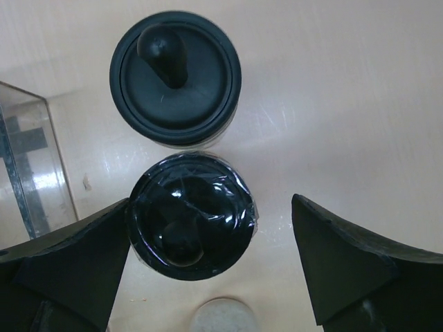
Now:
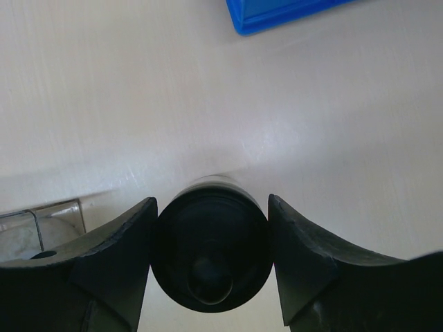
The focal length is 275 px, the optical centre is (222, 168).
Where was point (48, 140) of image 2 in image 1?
[11, 36]
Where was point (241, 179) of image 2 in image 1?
hidden
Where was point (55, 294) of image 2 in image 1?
on the gripper
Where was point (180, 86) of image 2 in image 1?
out of view
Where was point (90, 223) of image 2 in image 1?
[61, 124]
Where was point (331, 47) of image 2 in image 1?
out of view
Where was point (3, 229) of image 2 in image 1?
out of view
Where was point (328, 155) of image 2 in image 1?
[303, 50]
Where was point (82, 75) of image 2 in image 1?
out of view
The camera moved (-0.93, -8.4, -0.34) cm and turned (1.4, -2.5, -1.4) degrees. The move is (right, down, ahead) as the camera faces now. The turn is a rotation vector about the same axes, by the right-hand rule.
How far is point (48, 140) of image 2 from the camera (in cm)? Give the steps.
In image 1: (11, 36)
Lens distortion: small
With the camera's turn undone = (11, 36) rotated by (-1.4, 2.5, 1.4) degrees = (35, 43)
Parallax in y = 43 − 140 = -97 px
Pixels from centre = 43 − 168 = -125 px
Depth = (focal length × move down − pixels from centre × move ahead) / parallax = (275 × (-8.4) − (-125) × (-0.34)) / (-97) = (-2310 − 42.5) / (-97) = -2352.5 / (-97) = 24.3 cm
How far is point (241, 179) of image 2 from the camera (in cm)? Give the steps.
In image 1: hidden, so can't triangulate
Estimated depth ≈ 24.0 cm
